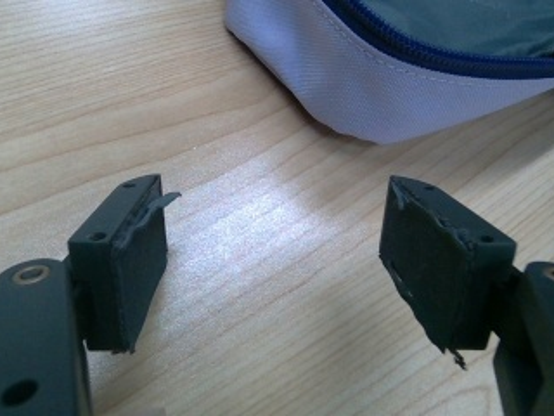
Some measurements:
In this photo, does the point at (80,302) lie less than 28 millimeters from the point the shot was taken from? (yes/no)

no

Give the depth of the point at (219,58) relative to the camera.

That's 152 millimeters.

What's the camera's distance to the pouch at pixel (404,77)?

114 millimeters from the camera.

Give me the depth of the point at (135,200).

Its depth is about 75 millimeters.

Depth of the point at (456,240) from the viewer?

Roughly 69 millimeters.

